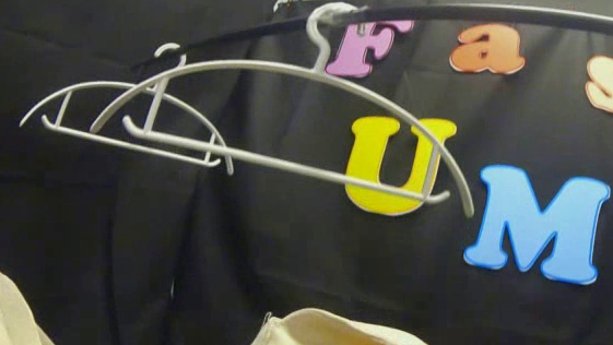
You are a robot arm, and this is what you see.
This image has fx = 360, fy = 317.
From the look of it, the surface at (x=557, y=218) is 66.7 centimeters from the camera.
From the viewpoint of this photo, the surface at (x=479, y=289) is 70.0 centimeters away.
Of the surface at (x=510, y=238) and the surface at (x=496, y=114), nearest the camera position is the surface at (x=510, y=238).
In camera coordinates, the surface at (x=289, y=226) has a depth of 95.2 centimeters.
